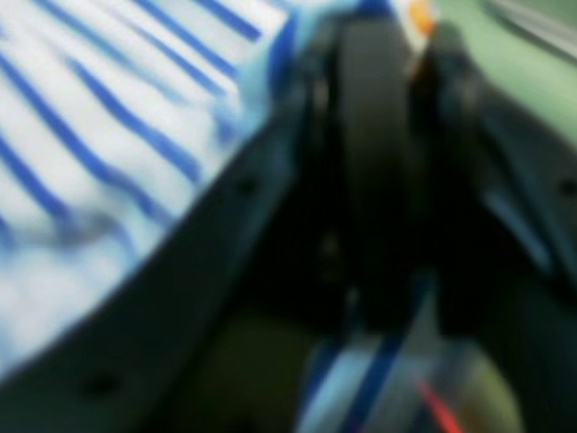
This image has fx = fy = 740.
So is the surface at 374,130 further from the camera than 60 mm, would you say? Yep
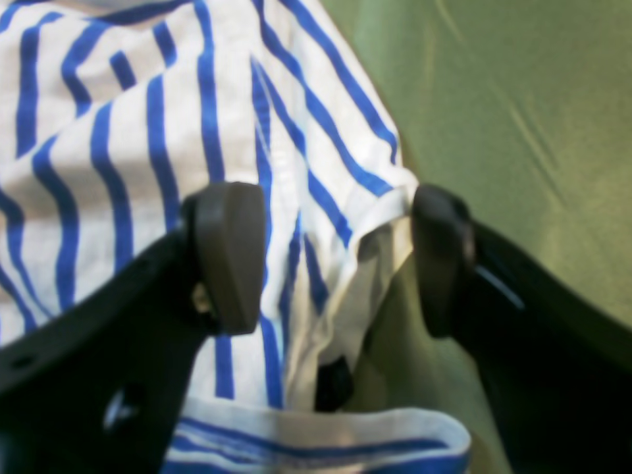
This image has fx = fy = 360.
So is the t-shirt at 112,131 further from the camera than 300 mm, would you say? Nope
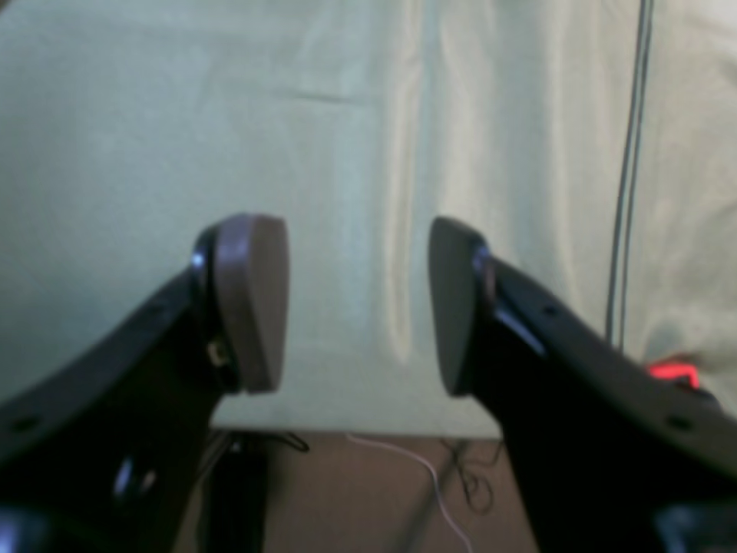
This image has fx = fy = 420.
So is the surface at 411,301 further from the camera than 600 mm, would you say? Nope
